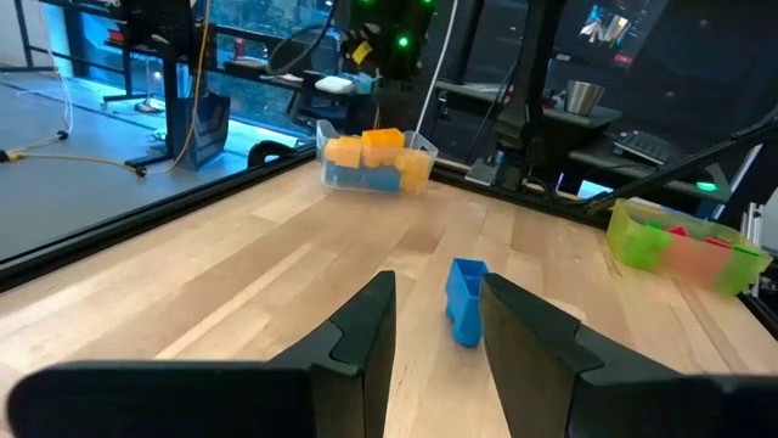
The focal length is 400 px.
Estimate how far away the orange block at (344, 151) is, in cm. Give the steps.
Actual size ≈ 5.7 cm
Edge pixels: (324, 149), (360, 153)
Size in the image = sqrt((360 - 324)^2 + (153 - 149)^2) = 36 px
Depth = focal length * actual size / size in the image = 400 * 5.7 / 36 = 63.3 cm
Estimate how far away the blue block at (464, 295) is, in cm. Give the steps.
Actual size ≈ 8.0 cm
Edge pixels: (459, 343), (469, 259)
Size in the image = sqrt((469 - 459)^2 + (343 - 259)^2) = 85 px
Depth = focal length * actual size / size in the image = 400 * 8.0 / 85 = 37.6 cm
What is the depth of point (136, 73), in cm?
349.9
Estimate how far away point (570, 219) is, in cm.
71.8
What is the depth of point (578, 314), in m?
0.440
